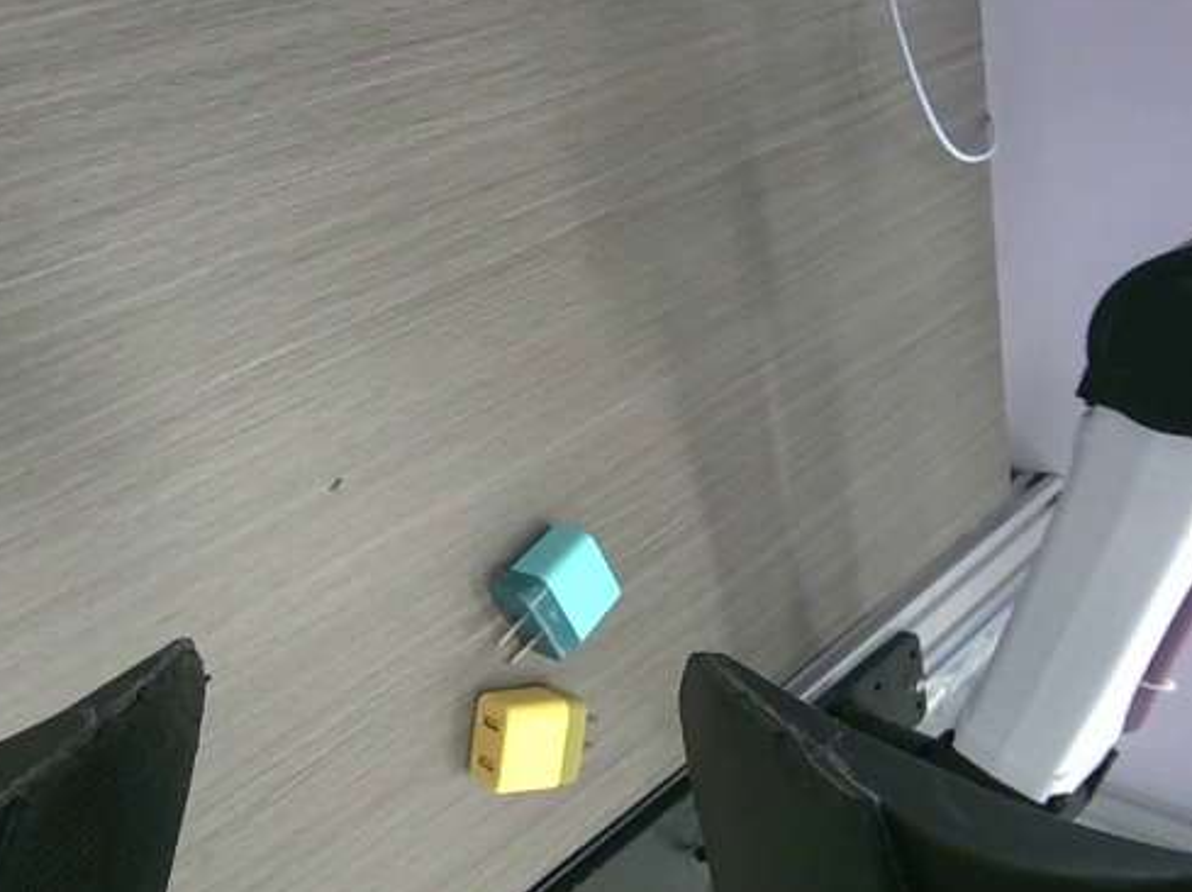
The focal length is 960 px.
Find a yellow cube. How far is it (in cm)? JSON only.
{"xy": [530, 729], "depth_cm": 41.1}
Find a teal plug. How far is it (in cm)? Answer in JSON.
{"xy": [556, 593], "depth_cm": 40.4}
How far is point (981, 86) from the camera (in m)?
0.565
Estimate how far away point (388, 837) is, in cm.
41.0
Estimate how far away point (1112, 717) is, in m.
0.423
